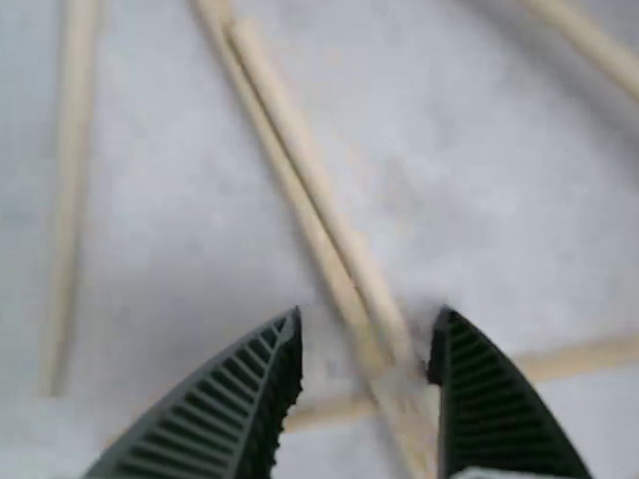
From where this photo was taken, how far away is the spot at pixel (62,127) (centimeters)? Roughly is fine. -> Roughly 12 cm.
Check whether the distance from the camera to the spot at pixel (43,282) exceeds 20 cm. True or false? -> False.
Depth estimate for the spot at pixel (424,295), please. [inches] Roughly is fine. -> Roughly 5 in.
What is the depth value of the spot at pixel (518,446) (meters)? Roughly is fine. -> Roughly 0.09 m.
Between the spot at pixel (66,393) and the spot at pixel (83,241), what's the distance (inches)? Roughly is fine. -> Roughly 2 in.
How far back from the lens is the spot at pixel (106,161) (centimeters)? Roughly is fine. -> Roughly 12 cm.
